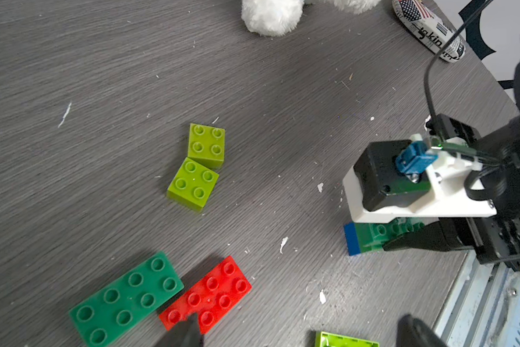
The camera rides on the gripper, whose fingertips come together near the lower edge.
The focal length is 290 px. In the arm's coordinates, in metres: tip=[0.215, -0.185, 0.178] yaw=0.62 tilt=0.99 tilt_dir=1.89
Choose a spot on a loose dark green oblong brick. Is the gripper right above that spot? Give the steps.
Loose dark green oblong brick: pixel (126, 303)
Spot straight below the gripper: (211, 330)
Offset right in the image ≈ -0.060 m
Offset up in the image ≈ 0.016 m
Image right, in the arm's axes = (cos(yaw), sin(yaw)) = (cos(0.62), sin(0.62)) = (0.814, 0.581)
Image up, in the arm's axes = (-sin(yaw), cos(yaw)) = (-0.581, 0.814)
Move = offset right × image right + offset up × image up = -0.060 × (0.814, 0.581) + 0.016 × (-0.581, 0.814) = (-0.058, -0.022) m
New position = tip + move = (0.215, -0.185) + (-0.058, -0.022) = (0.157, -0.207) m
Distance to move = √((-0.058)² + (-0.022)²) = 0.062 m
Lined up (within 0.02 m)? 0.062 ≥ 0.02, so no
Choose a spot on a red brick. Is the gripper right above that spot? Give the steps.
Red brick: pixel (209, 295)
Spot straight below the gripper: (211, 330)
Offset right in the image ≈ -0.005 m
Offset up in the image ≈ 0.022 m
Image right, in the arm's axes = (cos(yaw), sin(yaw)) = (cos(0.62), sin(0.62)) = (0.814, 0.581)
Image up, in the arm's axes = (-sin(yaw), cos(yaw)) = (-0.581, 0.814)
Move = offset right × image right + offset up × image up = -0.005 × (0.814, 0.581) + 0.022 × (-0.581, 0.814) = (-0.017, 0.015) m
New position = tip + move = (0.215, -0.185) + (-0.017, 0.015) = (0.198, -0.170) m
Distance to move = √((-0.017)² + 0.015²) = 0.023 m
Lined up (within 0.02 m)? 0.023 ≥ 0.02, so no
